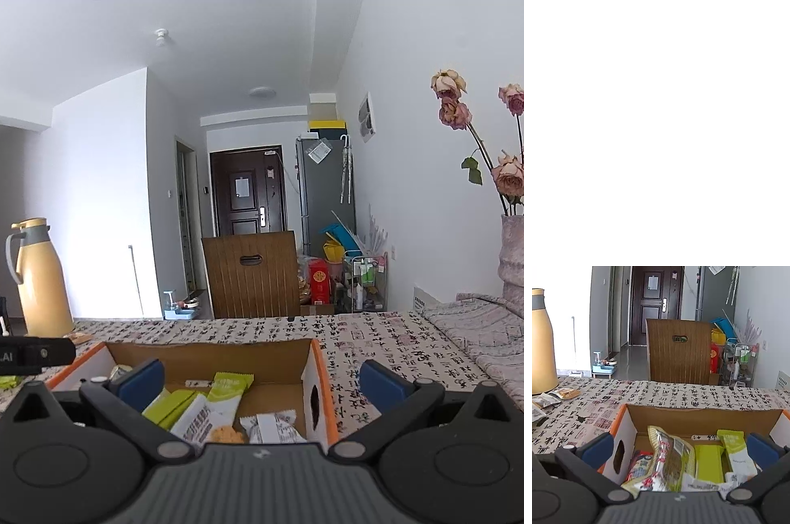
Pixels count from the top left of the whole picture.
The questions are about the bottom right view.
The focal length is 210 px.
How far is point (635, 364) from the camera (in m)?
3.360
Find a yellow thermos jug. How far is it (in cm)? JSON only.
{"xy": [535, 344], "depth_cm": 47.9}
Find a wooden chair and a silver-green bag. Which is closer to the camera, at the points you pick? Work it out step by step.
Wooden chair: pixel (682, 351), depth ≈ 119.3 cm
Silver-green bag: pixel (671, 461), depth ≈ 26.8 cm
Depths: 26.8 < 119.3
Closer: silver-green bag
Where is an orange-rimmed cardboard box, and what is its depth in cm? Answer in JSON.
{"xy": [622, 417], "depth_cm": 33.8}
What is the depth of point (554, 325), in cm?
242.3
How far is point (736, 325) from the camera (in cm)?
280.2
